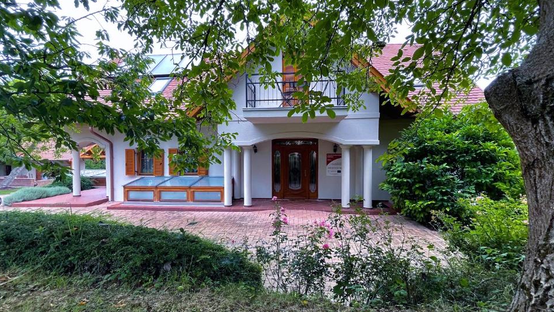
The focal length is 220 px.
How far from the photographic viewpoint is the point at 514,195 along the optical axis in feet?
17.0

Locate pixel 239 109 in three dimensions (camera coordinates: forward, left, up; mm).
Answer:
(8149, 1352, 1669)

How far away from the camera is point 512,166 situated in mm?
5419

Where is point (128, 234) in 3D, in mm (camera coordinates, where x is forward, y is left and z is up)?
(3020, 2021, -1067)

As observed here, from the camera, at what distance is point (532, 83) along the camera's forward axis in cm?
114

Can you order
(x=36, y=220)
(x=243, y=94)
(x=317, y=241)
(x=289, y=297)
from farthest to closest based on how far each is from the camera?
(x=243, y=94) → (x=36, y=220) → (x=317, y=241) → (x=289, y=297)

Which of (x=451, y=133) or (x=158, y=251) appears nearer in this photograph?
(x=158, y=251)

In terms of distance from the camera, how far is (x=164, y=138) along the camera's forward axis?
2493 mm

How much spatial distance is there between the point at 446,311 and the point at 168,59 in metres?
13.6

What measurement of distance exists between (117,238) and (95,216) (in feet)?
6.96

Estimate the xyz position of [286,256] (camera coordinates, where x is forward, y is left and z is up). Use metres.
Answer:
(2.65, -0.12, -1.20)

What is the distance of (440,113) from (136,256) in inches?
153

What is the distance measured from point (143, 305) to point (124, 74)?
3092mm

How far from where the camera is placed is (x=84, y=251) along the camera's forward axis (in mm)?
2729

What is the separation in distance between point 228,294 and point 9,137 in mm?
2485

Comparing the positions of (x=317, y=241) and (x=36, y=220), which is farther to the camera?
(x=36, y=220)

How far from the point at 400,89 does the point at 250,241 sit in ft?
13.3

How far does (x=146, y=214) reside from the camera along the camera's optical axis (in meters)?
7.46

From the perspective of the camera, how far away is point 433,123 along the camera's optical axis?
6436 mm

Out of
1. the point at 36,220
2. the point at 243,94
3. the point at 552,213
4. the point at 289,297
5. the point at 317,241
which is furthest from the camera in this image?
the point at 243,94

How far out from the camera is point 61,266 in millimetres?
2629

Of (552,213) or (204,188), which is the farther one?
(204,188)

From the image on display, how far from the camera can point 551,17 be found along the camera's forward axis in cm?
123
